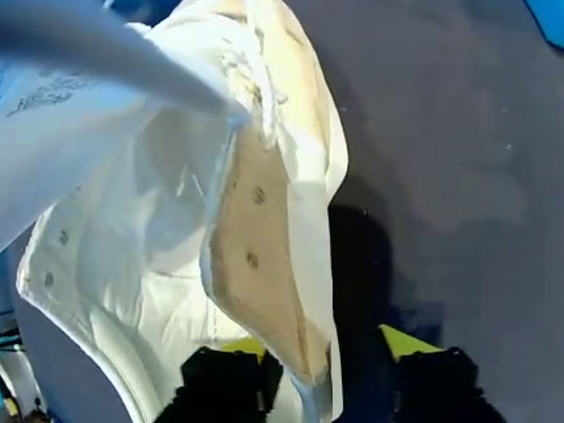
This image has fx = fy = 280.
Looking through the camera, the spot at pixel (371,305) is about 14.9 cm away.
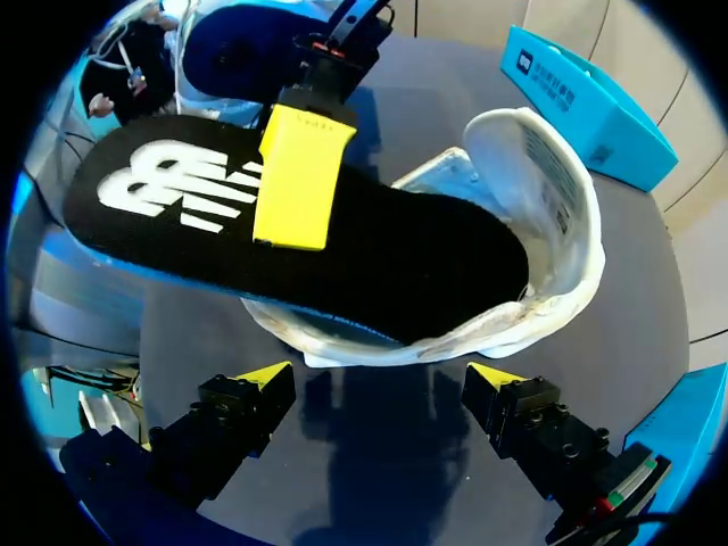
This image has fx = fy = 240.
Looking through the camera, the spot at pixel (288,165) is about 5.6 cm away.
